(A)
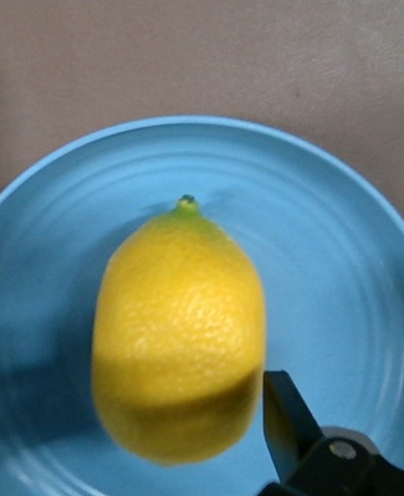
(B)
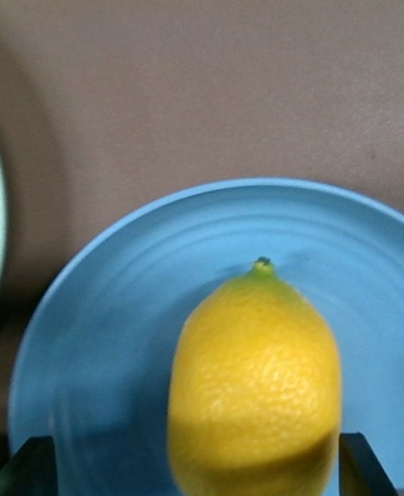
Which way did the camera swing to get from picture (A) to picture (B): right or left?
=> left
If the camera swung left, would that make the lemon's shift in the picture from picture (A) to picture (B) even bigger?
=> yes
